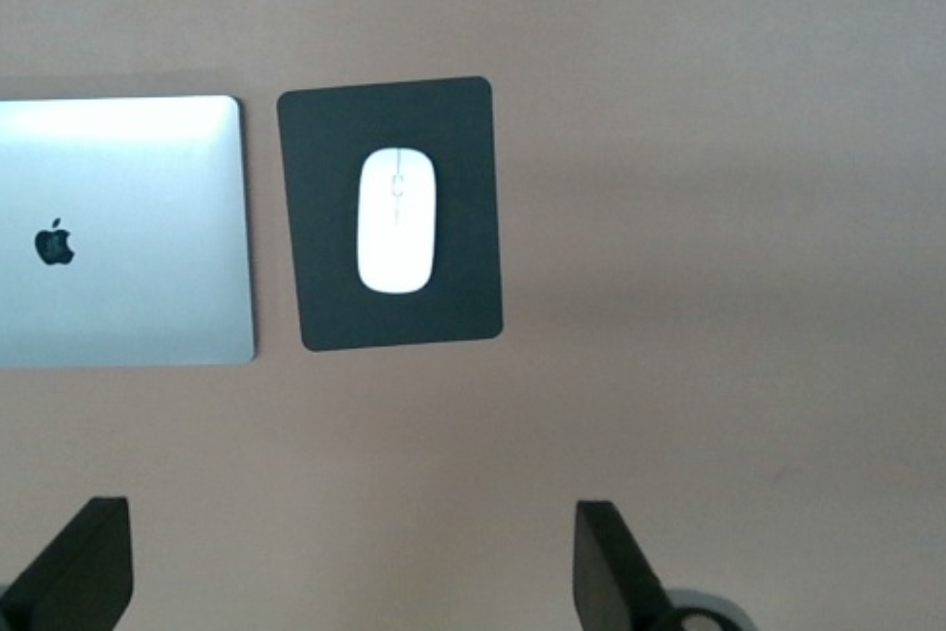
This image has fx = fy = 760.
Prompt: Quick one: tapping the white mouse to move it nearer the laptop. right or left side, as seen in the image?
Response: right

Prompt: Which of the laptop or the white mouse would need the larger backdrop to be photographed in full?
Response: the laptop

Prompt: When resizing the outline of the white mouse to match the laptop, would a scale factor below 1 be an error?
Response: yes

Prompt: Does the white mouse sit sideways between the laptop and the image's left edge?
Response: no

